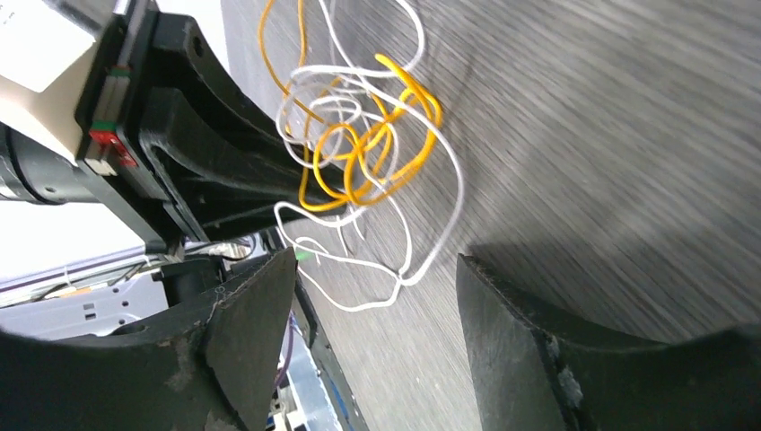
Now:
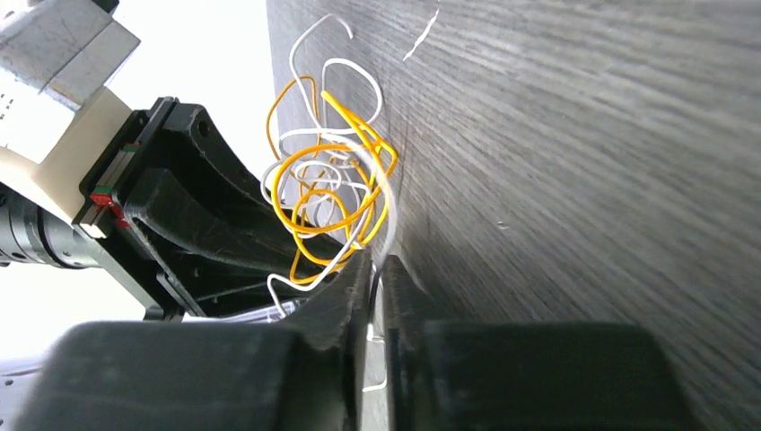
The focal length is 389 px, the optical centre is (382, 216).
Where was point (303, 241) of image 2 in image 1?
[314, 174]
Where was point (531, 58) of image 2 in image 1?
[669, 30]
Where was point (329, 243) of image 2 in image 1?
[338, 174]
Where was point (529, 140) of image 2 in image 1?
[645, 112]
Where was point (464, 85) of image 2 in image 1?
[561, 39]
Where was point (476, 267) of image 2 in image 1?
[543, 216]
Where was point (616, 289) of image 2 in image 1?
[720, 256]
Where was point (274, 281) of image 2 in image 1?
[283, 209]
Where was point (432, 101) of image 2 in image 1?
[505, 45]
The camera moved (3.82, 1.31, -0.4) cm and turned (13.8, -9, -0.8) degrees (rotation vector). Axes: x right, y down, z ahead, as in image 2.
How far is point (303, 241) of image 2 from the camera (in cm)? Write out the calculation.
Same point in image 1: (314, 174)
Lens distortion: small
Corrected for the turn = (314, 174) rotated by (-13.8, 9, 0.8) degrees = (376, 268)
Disparity in x = 376 - 303 = 73 px
Pixels from centre = 376 - 382 = -6 px
Depth = (focal length * move right - pixels from centre * move ahead) / disparity = (389 * 3.82 - (-6) * (-0.4)) / 73 = (1485.98 - 2.4) / 73 = 1483.58 / 73 = 20.3 cm
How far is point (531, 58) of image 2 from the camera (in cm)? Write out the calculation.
Same point in image 1: (669, 30)
Lens distortion: small
Corrected for the turn = (669, 30) rotated by (-13.8, 9, 0.8) degrees = (747, 123)
Disparity in x = 747 - 531 = 216 px
Pixels from centre = 747 - 382 = 365 px
Depth = (focal length * move right - pixels from centre * move ahead) / disparity = (389 * 3.82 - 365 * (-0.4)) / 216 = (1485.98 - (-146)) / 216 = 1631.98 / 216 = 7.6 cm
